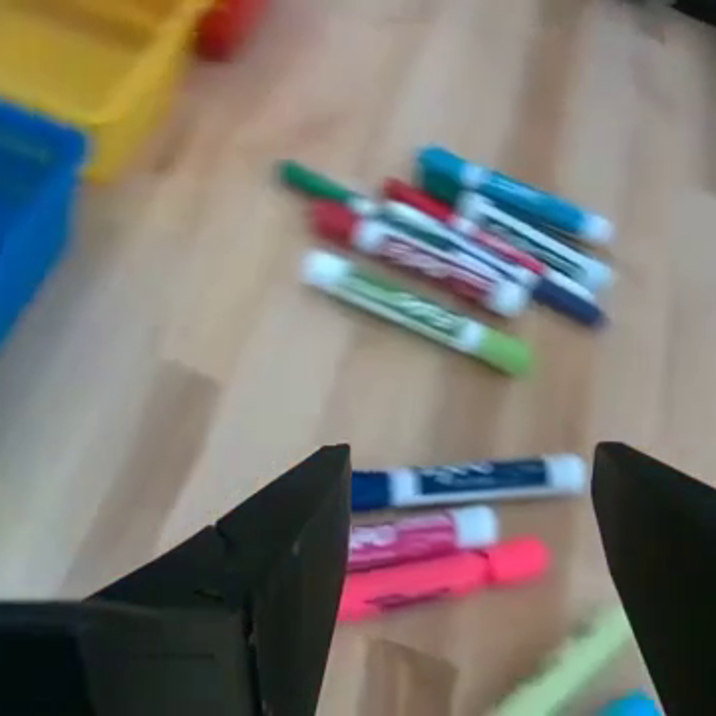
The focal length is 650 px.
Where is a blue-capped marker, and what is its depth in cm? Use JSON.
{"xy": [541, 207], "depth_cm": 37.9}
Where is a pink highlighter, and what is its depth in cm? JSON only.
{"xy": [444, 577], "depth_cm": 26.5}
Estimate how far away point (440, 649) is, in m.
0.266
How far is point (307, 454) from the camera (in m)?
0.290
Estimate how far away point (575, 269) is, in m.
0.365
